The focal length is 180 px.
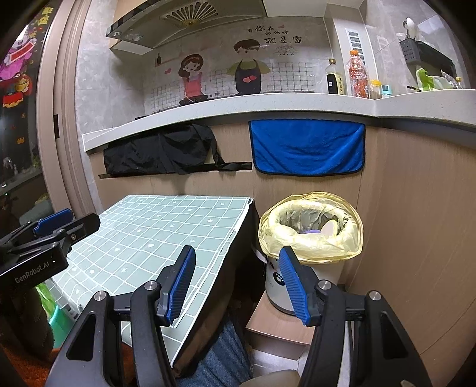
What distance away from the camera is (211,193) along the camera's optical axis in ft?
2.16

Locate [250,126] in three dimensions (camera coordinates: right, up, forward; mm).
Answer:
(40, 226, 517)

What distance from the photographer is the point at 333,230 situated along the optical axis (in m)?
0.44

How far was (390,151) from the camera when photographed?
13.79 inches

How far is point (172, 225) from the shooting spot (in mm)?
495

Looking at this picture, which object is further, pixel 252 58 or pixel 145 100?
pixel 145 100

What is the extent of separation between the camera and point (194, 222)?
1.630ft

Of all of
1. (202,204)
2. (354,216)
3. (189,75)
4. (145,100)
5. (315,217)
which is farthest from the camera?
(145,100)

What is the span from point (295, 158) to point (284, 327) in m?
0.51

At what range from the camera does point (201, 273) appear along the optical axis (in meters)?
0.32

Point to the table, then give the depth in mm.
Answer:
(155, 232), 461 mm

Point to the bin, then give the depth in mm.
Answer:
(311, 238), 365 mm

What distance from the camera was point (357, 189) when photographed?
1.649ft

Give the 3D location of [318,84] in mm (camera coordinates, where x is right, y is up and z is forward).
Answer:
(476, 688, 836)

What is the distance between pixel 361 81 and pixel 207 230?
32.95 inches

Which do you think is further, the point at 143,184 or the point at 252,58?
the point at 252,58

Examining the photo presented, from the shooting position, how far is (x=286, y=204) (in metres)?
0.53

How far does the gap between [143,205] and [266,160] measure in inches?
19.21

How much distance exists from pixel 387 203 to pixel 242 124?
496 mm

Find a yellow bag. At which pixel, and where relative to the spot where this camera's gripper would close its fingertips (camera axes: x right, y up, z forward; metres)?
(351,235), offset (0.265, -0.043, 0.232)
